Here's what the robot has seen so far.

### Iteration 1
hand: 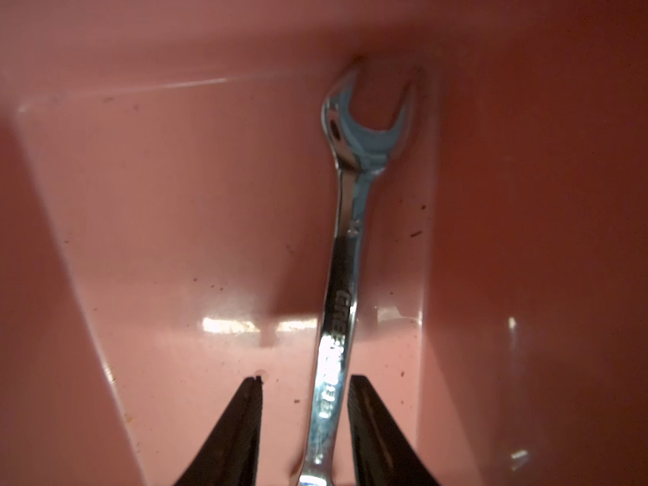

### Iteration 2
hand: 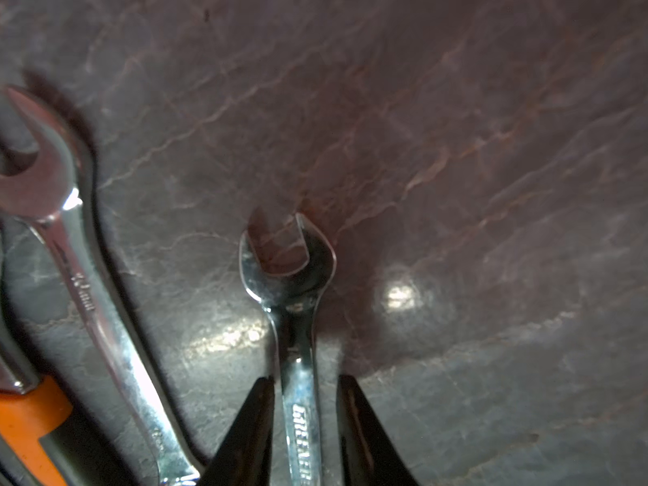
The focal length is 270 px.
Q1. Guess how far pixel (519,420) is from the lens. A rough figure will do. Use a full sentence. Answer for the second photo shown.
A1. Pixel (519,420) lies at roughly 5 inches from the camera.

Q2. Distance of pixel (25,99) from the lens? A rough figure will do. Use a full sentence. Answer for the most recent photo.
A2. Pixel (25,99) has a depth from the camera of 3 inches.

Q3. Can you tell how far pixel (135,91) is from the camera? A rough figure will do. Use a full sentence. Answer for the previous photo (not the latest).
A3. The image puts pixel (135,91) at a depth of 3 inches.

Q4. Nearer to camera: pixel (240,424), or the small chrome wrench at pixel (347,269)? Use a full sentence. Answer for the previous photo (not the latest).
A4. Between pixel (240,424) and the small chrome wrench at pixel (347,269), the lens is nearest to pixel (240,424).

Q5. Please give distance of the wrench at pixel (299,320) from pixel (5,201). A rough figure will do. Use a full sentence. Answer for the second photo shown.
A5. The wrench at pixel (299,320) and pixel (5,201) are 4 inches apart.

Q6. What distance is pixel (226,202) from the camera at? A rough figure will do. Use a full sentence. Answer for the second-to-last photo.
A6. The estimated depth of pixel (226,202) from the camera is 4 inches.

